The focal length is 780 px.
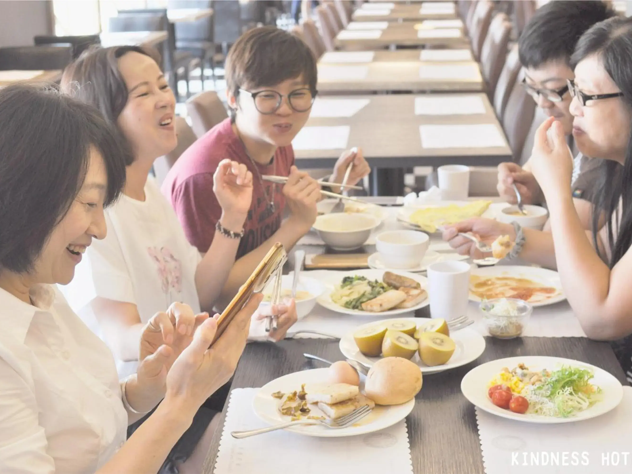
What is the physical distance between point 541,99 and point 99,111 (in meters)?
1.44

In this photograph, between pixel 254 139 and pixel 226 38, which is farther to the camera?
pixel 226 38

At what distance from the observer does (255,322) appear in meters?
1.45

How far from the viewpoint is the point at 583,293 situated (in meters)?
1.48

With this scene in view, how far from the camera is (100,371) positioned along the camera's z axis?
4.05 feet

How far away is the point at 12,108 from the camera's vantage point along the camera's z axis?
39.7 inches

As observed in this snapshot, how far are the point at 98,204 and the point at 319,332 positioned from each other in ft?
1.84

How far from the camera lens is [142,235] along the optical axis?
1727mm

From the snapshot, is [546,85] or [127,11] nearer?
[546,85]

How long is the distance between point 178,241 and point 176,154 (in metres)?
0.77

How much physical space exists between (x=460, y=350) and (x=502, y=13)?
5.07 m

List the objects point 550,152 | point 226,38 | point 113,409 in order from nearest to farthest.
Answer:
point 113,409
point 550,152
point 226,38

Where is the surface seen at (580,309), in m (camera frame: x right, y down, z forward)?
(0.49, 0.14, 1.47)

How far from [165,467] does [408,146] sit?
1.77 metres

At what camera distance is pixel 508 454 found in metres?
1.08

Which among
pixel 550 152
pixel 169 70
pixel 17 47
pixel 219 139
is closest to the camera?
pixel 550 152

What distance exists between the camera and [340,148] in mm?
2961

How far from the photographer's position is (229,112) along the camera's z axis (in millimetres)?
2340

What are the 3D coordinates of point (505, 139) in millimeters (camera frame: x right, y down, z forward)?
(734, -375, 3042)

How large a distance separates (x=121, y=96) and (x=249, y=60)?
488mm

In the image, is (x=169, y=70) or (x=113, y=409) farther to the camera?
(x=169, y=70)

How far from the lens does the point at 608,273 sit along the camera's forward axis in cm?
151

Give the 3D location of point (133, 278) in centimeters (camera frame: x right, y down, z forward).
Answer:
(-39, 9, 166)
